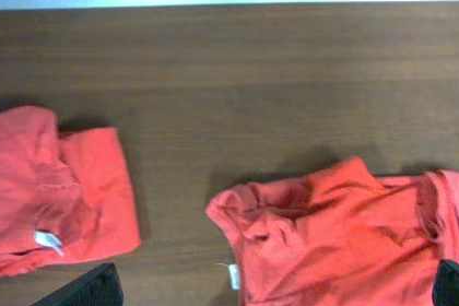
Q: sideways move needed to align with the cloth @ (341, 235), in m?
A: My estimate is 0.079 m to the right.
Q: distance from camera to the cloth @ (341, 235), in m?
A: That's 0.466 m.
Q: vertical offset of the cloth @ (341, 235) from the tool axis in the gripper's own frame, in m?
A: Move the gripper 0.227 m down.
